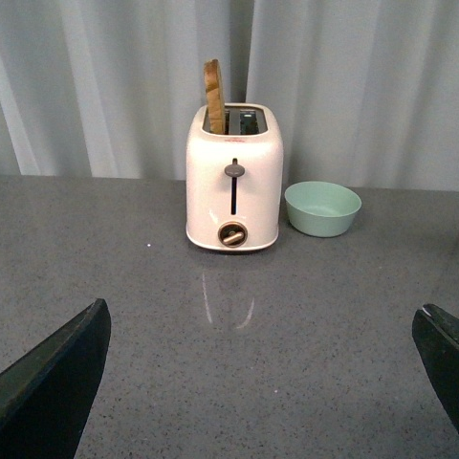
lateral delta fingertips to the brown slice
I need it in cm. No need to be exact. Leave out the unit. Use signs: + is left.

2

If we only count the gripper's forward direction, how far is the toaster from the fingertips? I need it in cm. No need to be exact. Leave out the unit.

35

How far must the jaws travel forward to reach the level of the brown slice? I need it in cm. No need to be exact. Leave out the unit.

45

